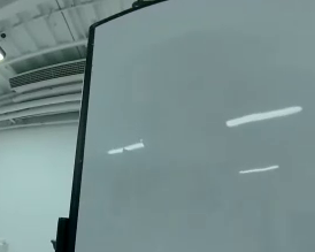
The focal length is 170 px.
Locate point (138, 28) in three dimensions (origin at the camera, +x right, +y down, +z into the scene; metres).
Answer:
(-0.032, -0.250, 0.456)

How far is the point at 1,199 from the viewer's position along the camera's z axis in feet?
5.643

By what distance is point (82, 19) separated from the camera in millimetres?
1546

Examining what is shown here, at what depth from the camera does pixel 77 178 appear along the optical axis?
296mm

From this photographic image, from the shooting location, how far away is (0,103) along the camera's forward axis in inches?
80.43

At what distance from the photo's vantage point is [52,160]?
6.962 feet

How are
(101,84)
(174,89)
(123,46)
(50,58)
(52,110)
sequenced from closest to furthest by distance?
(174,89) < (101,84) < (123,46) < (50,58) < (52,110)

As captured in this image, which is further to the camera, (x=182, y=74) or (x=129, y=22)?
(x=129, y=22)

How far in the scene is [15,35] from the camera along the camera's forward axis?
4.692 feet

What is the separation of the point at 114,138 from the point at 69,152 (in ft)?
7.262

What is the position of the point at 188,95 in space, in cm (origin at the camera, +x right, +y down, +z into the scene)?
(5.3, -5.4, 33.2)

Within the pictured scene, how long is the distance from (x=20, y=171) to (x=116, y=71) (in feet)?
8.483

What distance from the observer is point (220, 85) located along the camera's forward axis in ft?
1.078

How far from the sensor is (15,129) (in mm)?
2312

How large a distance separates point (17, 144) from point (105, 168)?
9.263 feet

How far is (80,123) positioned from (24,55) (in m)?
1.854

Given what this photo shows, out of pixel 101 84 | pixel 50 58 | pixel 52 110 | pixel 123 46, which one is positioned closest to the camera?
pixel 101 84

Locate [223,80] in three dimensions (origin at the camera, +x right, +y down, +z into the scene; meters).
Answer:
(0.116, -0.079, 0.332)

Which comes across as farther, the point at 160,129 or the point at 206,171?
the point at 160,129

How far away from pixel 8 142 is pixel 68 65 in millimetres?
1767

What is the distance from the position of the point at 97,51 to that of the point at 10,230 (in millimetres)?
2697

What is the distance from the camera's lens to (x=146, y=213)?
0.250m

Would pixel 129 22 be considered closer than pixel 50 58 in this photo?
Yes
